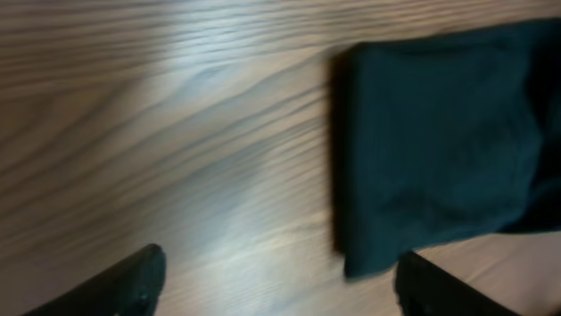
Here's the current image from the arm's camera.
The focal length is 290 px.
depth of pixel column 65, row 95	14.2 centimetres
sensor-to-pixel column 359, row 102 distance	19.8 centimetres
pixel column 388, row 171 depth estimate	22.7 centimetres
